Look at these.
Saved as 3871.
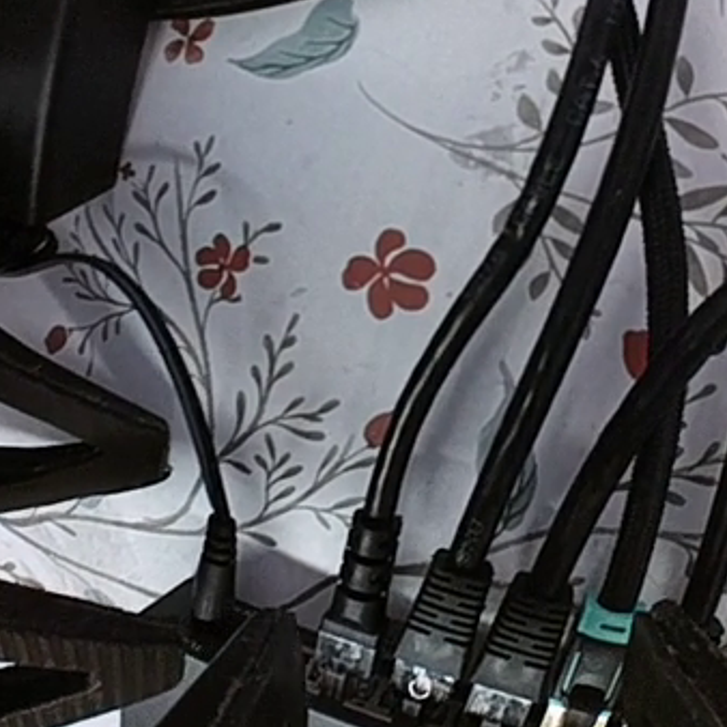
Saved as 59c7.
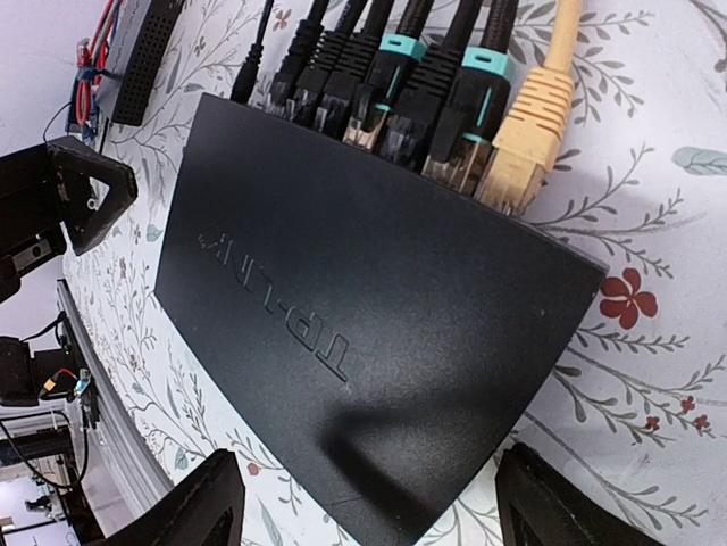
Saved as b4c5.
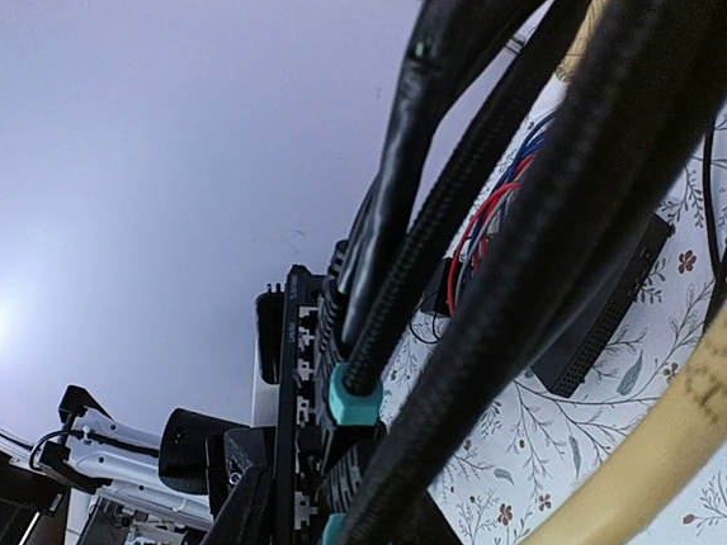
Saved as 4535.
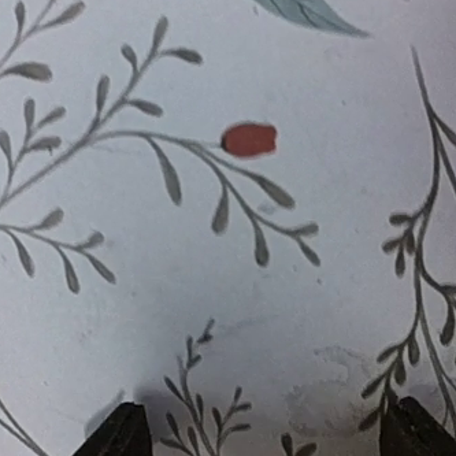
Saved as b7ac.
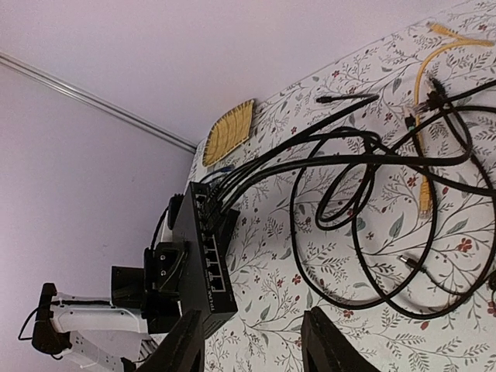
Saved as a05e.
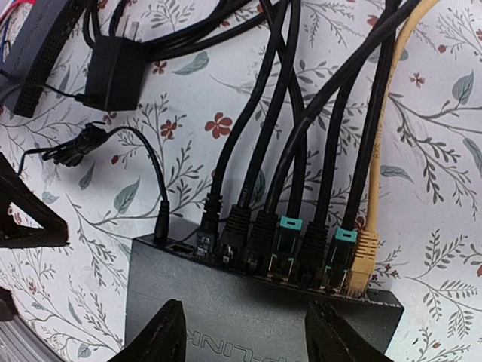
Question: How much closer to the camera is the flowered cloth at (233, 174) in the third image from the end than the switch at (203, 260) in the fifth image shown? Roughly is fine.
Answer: 6 inches

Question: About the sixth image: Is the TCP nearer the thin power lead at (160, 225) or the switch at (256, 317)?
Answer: The switch

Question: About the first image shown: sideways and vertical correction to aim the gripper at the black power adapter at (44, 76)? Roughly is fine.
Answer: 3 inches left; 3 inches up

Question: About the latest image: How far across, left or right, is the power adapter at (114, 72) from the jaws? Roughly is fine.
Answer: 3 inches left

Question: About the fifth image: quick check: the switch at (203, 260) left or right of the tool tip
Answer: Left

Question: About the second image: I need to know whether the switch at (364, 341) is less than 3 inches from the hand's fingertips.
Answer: Yes

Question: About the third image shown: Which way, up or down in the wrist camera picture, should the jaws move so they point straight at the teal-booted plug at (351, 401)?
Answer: Up

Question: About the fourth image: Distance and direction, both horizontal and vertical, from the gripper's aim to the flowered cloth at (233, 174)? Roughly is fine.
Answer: 0 inches left; 2 inches up

